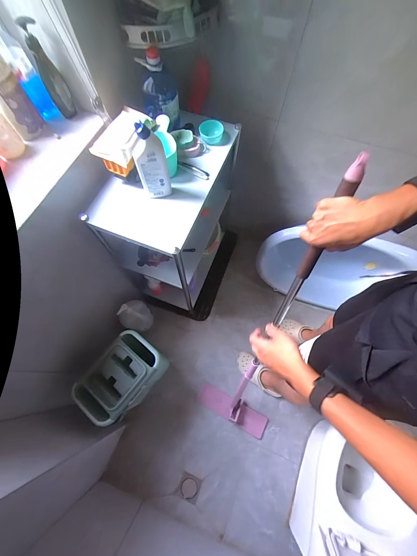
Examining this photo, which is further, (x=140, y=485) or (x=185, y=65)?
(x=140, y=485)

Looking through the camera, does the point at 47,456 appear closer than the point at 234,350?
Yes

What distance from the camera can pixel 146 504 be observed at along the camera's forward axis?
42.20 inches

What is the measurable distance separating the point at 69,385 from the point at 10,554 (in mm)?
452

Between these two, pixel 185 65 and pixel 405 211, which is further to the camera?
pixel 185 65

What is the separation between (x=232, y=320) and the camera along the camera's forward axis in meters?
1.452

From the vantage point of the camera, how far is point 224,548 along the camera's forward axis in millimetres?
1020

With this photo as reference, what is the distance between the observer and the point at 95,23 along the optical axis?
0.658m

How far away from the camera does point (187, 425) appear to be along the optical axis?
122.5 centimetres

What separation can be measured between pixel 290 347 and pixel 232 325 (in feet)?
3.207

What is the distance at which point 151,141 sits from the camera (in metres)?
0.612

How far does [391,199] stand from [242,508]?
1411 millimetres

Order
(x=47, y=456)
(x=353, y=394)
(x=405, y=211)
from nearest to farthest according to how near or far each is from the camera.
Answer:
1. (x=405, y=211)
2. (x=353, y=394)
3. (x=47, y=456)

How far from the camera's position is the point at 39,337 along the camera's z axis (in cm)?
88.9

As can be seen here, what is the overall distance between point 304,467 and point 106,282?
52.00 inches

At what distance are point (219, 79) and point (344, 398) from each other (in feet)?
3.868

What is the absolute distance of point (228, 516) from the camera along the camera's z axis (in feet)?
3.612

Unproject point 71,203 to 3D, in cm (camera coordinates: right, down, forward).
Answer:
(-43.4, -23.6, 76.2)

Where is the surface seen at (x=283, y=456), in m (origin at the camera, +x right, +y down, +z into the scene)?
(0.369, 0.881, 1.186)

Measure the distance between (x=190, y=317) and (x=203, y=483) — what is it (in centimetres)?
80.4

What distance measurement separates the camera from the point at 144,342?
0.984 metres

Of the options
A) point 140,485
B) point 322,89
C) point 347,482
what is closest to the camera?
point 322,89

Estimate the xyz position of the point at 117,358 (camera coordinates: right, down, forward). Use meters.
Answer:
(-0.368, 0.322, 0.969)
